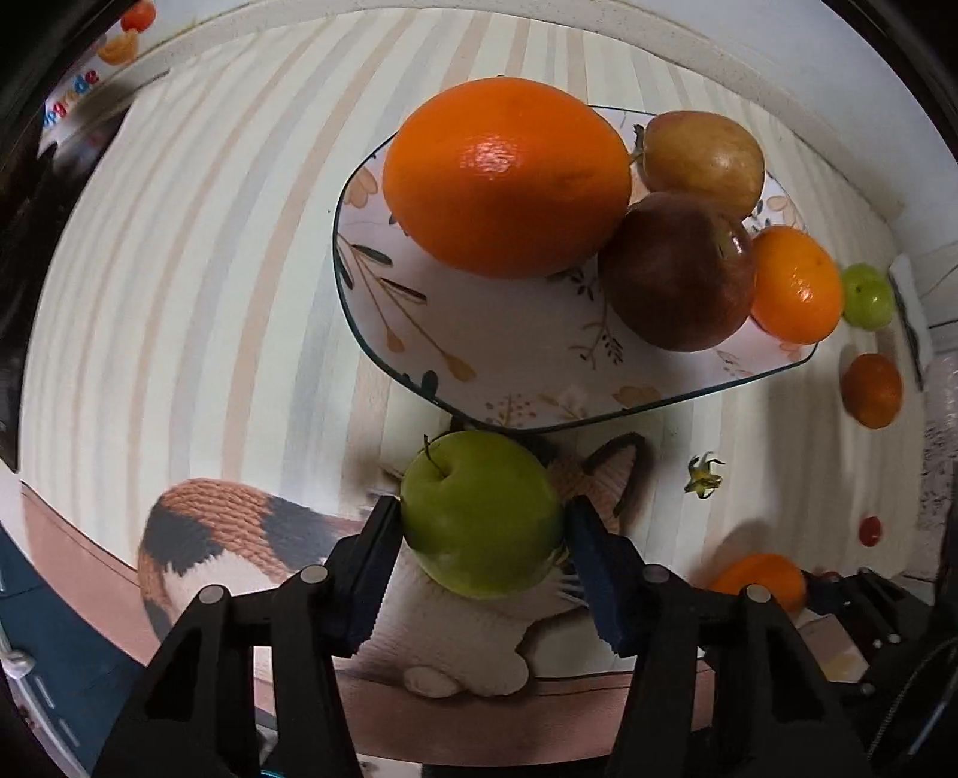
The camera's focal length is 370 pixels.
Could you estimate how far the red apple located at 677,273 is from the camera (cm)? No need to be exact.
It's about 10 cm away.
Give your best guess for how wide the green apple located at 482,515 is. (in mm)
The green apple located at 482,515: about 48 mm.
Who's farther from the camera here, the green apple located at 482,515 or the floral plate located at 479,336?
It's the floral plate.
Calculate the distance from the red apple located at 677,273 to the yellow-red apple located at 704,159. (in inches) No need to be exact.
The distance is about 3 in.
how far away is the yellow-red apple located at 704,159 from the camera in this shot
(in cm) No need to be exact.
Maybe 11 cm.
